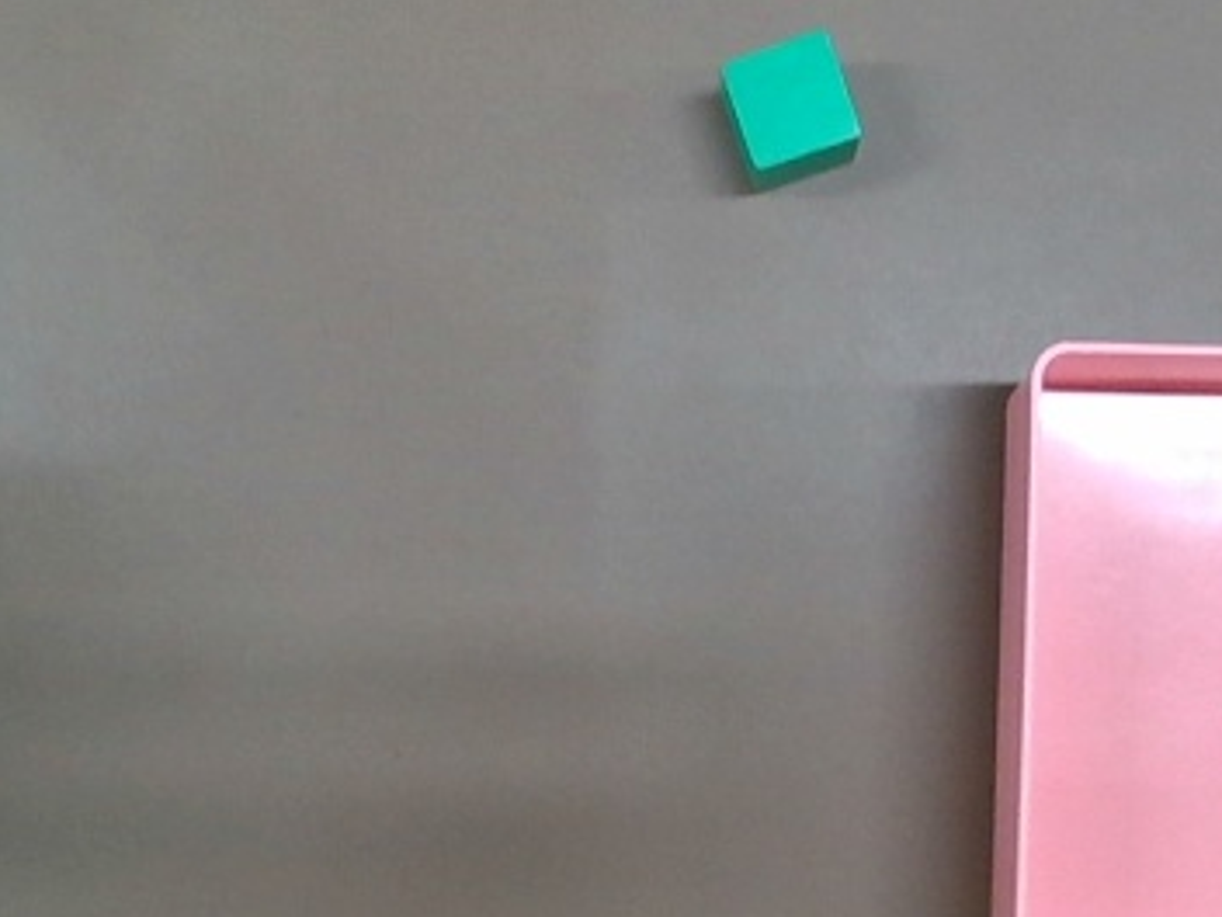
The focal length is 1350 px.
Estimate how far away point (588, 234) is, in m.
0.629
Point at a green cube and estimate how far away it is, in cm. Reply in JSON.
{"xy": [793, 116], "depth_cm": 57.7}
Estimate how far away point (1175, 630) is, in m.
0.628
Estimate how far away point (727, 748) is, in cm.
64.0
